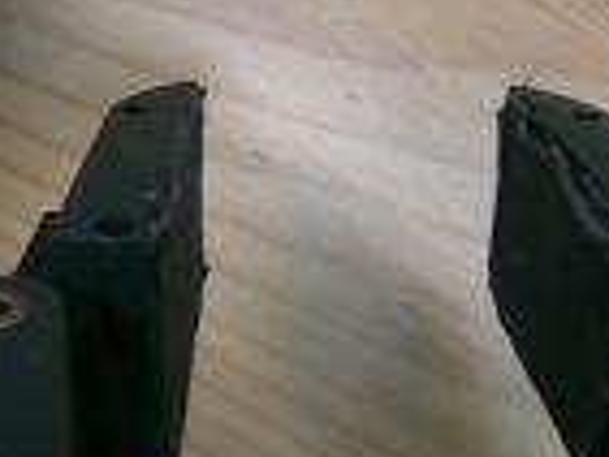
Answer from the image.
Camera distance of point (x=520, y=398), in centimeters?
12.5 centimetres
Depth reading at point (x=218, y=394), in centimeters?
12.5 centimetres
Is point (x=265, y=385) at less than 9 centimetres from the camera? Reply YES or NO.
NO
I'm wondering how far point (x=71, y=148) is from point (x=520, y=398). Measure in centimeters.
7.2 centimetres
